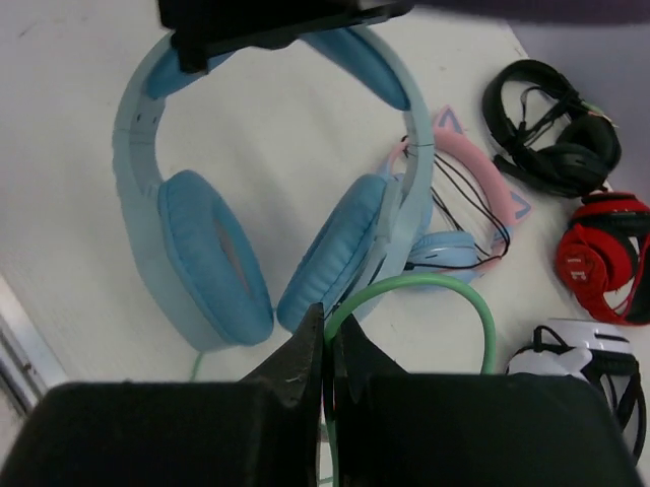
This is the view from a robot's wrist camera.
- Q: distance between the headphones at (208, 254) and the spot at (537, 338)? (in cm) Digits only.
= 36.2
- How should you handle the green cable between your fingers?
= Hold it gently and avoid pulling or bending it sharply, so it isn't damaged.
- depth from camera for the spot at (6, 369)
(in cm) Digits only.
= 31.4
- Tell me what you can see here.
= Several headphones, including light blue, pink, black, red and white ones, are on or above a pale surface, with a green cable at the dark gripper in front.
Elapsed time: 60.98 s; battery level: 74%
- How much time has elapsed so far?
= The elapsed time is 60.98 s.
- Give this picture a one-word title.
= Headphones
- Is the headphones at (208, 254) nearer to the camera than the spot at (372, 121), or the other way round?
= headphones at (208, 254)
